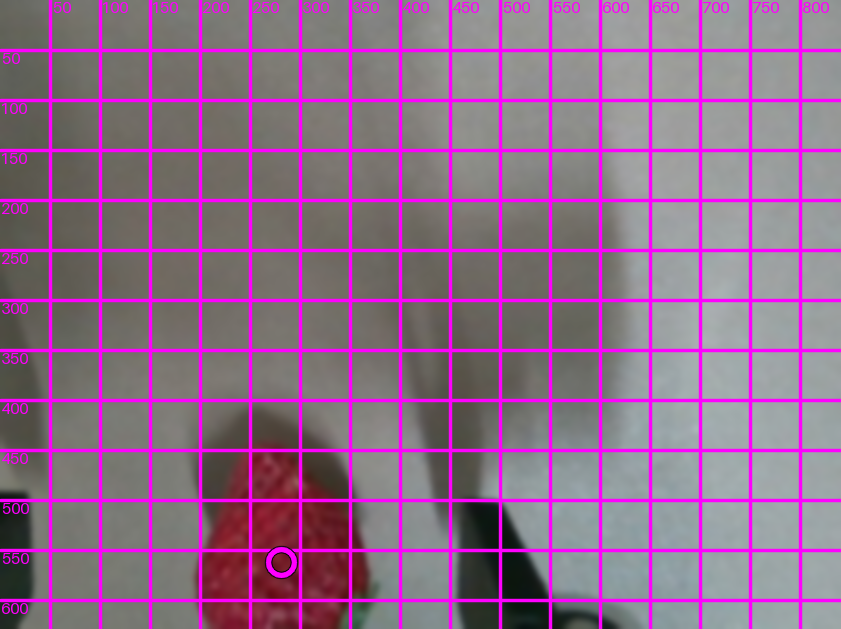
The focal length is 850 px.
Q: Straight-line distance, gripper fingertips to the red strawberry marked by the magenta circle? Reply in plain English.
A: The straight-line distance between the gripper tips and the red strawberry marked by the magenta circle is 1.0 in.
